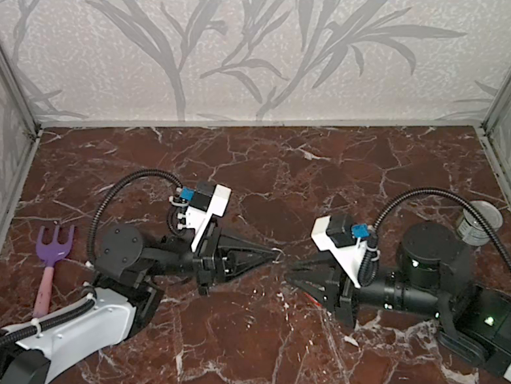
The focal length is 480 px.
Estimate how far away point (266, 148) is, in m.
1.191
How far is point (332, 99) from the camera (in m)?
1.226
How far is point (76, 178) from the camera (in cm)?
112.9
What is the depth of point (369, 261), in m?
0.569
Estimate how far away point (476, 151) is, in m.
1.199
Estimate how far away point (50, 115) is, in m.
1.255
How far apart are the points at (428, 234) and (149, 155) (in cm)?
77.8
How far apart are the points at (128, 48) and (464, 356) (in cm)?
90.4
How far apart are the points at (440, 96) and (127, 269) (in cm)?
95.6
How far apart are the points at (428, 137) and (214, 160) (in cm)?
54.9
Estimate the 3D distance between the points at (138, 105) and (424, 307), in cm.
88.4
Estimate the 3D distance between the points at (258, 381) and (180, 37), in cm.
72.8
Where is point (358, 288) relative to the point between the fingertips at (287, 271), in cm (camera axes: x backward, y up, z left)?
7.6, -0.3, -8.0
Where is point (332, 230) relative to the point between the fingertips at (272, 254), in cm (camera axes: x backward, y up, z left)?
9.6, 4.6, -6.4
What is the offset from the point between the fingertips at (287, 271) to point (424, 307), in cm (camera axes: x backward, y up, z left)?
9.6, -2.1, -15.3
